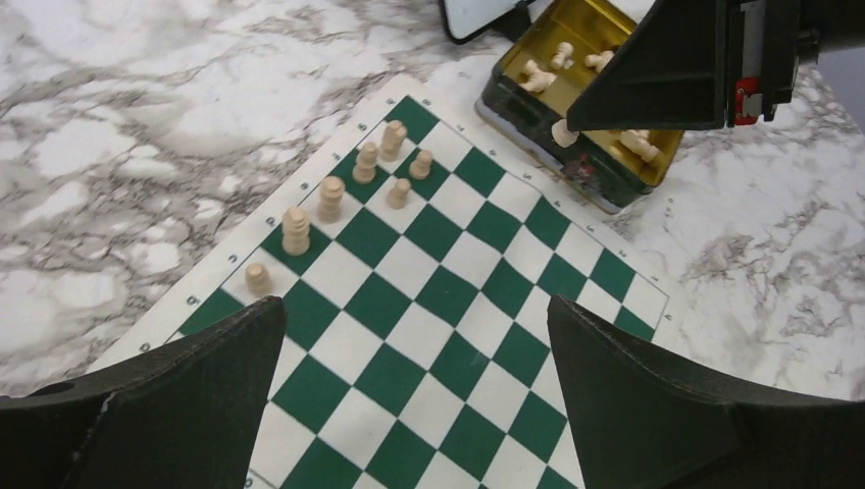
The pawn at (398, 196), left or right of the fingertips, and how much in cm?
=> 2.0 cm to the left, roughly.
How far must I push the gripper forward so the fingertips line up with the pawn at (398, 196) in cm?
=> I'd say 16.7 cm.
